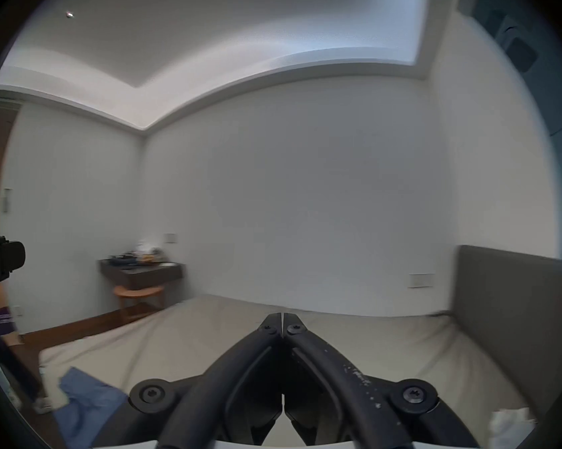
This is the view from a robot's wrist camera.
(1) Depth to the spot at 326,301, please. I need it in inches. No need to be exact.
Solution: 48 inches
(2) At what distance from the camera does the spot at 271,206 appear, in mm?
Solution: 1393 millimeters
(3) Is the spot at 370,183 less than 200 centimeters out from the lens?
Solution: Yes
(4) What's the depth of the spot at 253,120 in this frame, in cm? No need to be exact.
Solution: 148 centimeters
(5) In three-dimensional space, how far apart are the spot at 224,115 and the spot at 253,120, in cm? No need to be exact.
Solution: 37 centimeters
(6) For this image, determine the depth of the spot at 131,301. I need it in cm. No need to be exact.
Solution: 131 centimeters
